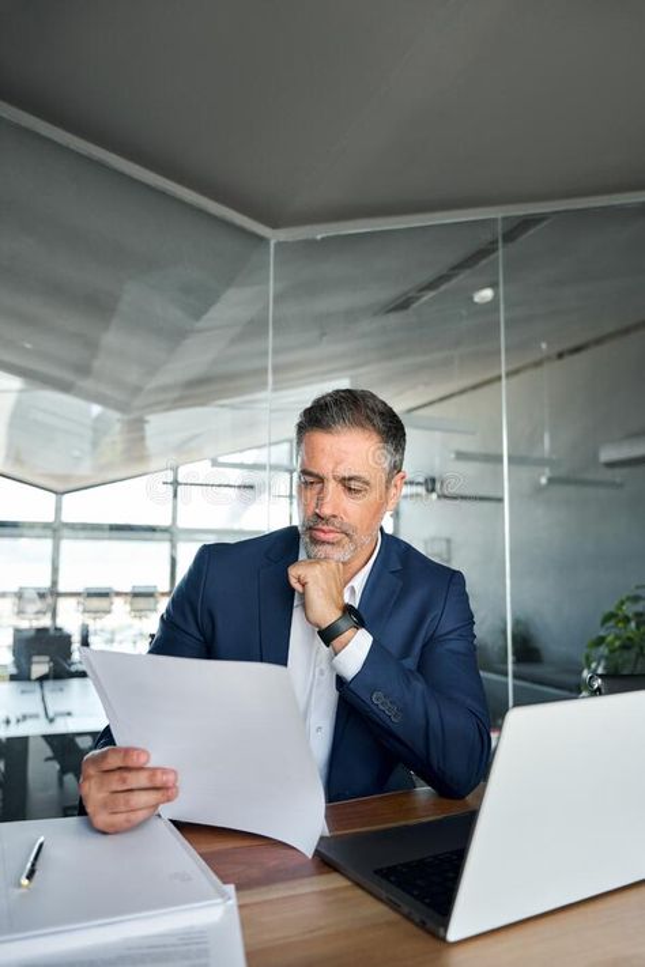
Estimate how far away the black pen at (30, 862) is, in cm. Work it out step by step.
Edges: (43, 836), (22, 887)
Physical size parallel to the image plane: about 6.6 cm
Size in pixels = sqrt((43 - 22)^2 + (887 - 836)^2) = 55 px
Focal length: about 810 px
Depth = focal length * physical size / size in pixels = 810 * 6.6 / 55 = 97.2 cm
